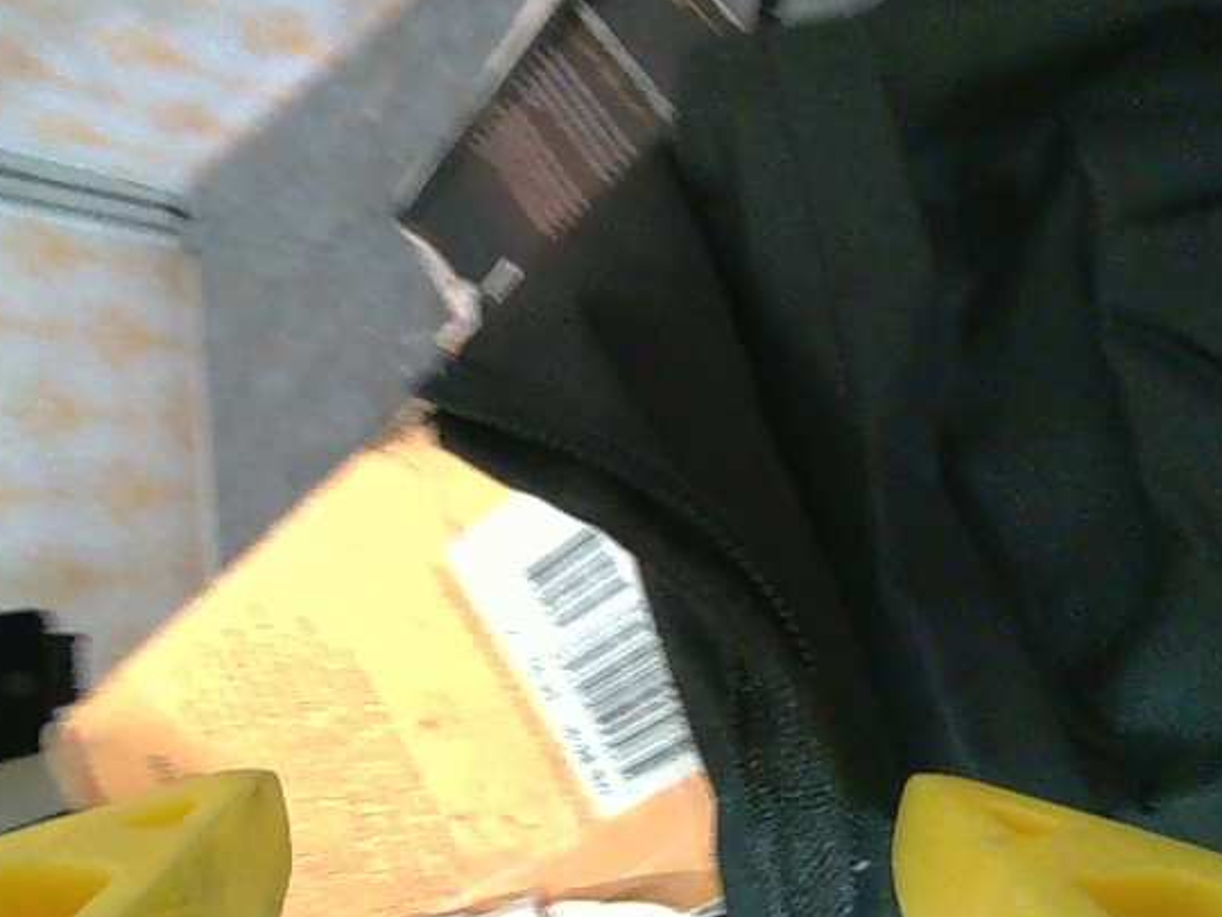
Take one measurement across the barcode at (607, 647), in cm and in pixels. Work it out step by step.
Actual size: about 4.4 cm
Endpoints: (568, 539), (653, 775)
Size in pixels = sqrt((653 - 568)^2 + (775 - 539)^2) = 251 px
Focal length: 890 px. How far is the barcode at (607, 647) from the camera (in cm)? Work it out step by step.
Depth = focal length * actual size / size in pixels = 890 * 4.4 / 251 = 15.6 cm
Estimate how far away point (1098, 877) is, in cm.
7.0
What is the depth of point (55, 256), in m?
0.755
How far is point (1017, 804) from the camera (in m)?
0.082
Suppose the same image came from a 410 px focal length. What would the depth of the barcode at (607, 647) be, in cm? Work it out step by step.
Depth = focal length * actual size / size in pixels = 410 * 4.4 / 251 = 7.2 cm
